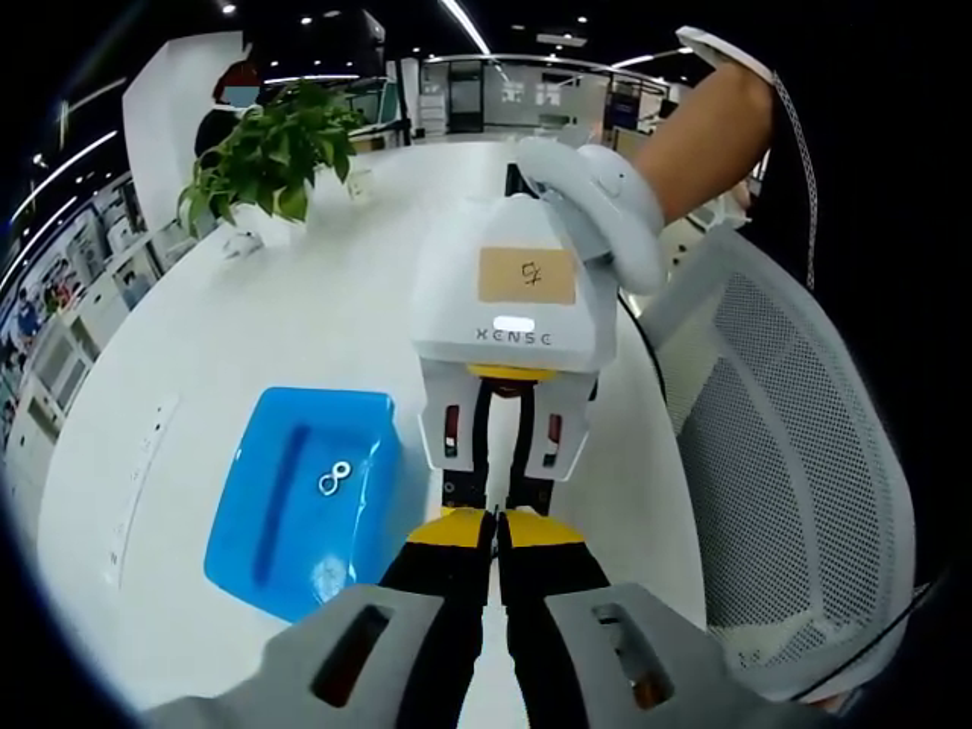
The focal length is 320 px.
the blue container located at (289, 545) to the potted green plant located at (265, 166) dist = 55 cm
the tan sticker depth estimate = 8 cm
